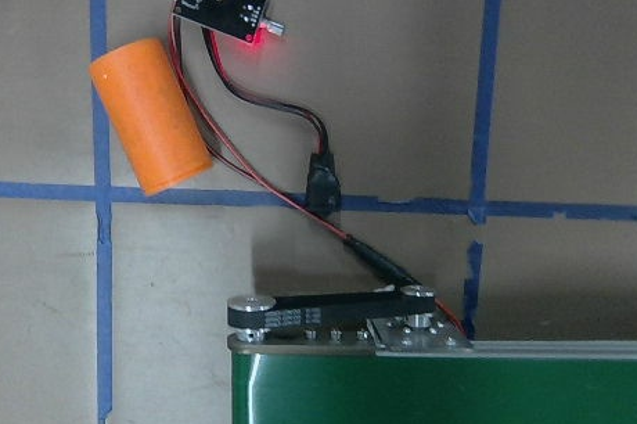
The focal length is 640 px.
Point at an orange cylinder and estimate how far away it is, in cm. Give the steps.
Location: (140, 93)
Edges: (120, 48), (181, 180)
Size in the image = √((181 − 120)² + (180 − 48)²) = 145 px
Actual size ≈ 8.0 cm
Depth = focal length × actual size ÷ size in the image = 640 × 8.0 ÷ 145 = 35.3 cm
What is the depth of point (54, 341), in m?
0.430
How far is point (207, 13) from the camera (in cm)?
37.6
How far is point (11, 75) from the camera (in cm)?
39.9
